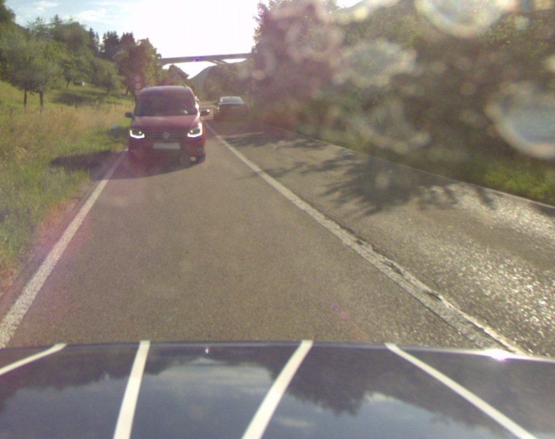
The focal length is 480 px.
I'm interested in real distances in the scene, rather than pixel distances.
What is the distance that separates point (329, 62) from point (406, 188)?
13.5 metres

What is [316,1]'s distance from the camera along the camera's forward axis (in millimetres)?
28781

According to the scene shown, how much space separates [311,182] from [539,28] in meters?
12.1

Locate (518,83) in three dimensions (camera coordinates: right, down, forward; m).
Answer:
(5.98, -3.63, 14.02)

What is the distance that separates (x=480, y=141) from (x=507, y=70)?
362cm

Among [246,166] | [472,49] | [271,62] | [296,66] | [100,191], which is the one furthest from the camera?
[271,62]

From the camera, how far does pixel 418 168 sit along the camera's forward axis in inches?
423

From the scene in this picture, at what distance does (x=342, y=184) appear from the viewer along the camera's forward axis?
9065 millimetres

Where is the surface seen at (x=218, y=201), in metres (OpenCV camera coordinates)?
(-0.95, -0.25, 7.61)

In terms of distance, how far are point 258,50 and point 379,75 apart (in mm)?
7153

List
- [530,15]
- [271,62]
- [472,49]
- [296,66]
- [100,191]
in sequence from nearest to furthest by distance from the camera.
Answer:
[100,191] → [472,49] → [530,15] → [296,66] → [271,62]

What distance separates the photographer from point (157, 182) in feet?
29.3

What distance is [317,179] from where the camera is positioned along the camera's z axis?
9.61m

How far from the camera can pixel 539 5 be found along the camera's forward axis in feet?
55.8

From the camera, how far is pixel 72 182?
26.8ft

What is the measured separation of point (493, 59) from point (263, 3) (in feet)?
59.5

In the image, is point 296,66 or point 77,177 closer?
point 77,177

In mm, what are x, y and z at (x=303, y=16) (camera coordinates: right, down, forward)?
(1543, -11610, 27499)

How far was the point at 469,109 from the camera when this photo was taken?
14.0 m

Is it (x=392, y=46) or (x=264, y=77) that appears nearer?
(x=392, y=46)

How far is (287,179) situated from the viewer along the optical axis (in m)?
9.46

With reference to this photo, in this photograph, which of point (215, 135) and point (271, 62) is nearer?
point (215, 135)

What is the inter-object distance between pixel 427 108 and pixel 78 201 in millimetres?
9913
